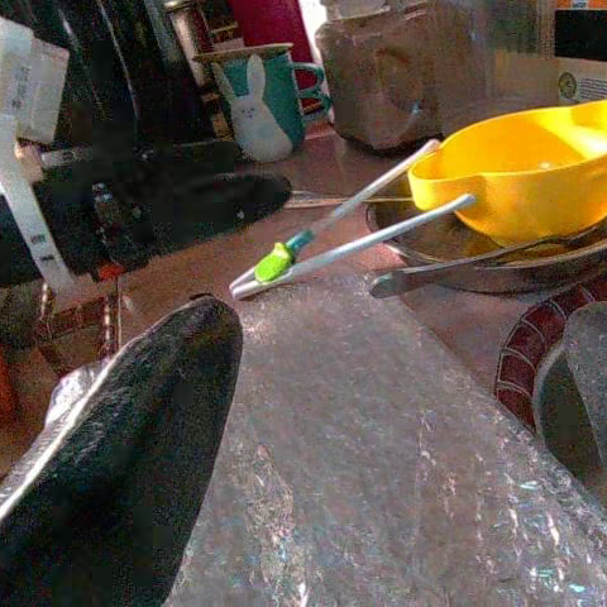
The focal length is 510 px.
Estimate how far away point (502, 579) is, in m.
0.13
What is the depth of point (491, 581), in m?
0.13
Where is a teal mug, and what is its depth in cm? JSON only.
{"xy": [275, 94], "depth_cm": 48.5}
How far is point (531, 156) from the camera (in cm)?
32.7
